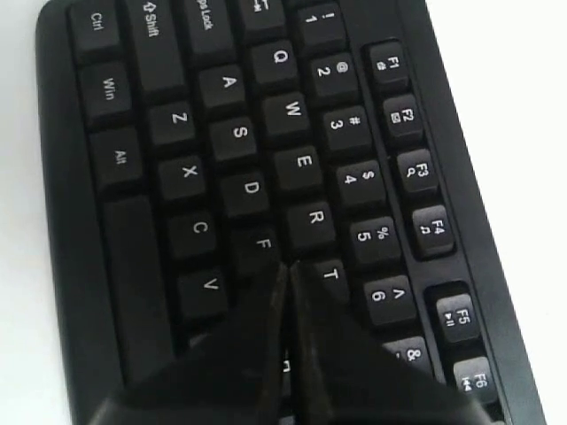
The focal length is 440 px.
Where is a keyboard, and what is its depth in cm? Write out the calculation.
Position in the image: (225, 137)
Edge pixels: (48, 212), (484, 212)
Span in pixels = 484 - 48 = 436 px
True span ≈ 14.4 cm
Distance from the camera = focal length · true span / span in pixels = 440 · 14.4 / 436 = 14.5 cm
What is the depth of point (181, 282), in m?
0.137
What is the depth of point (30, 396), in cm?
14.9
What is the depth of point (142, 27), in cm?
15.0
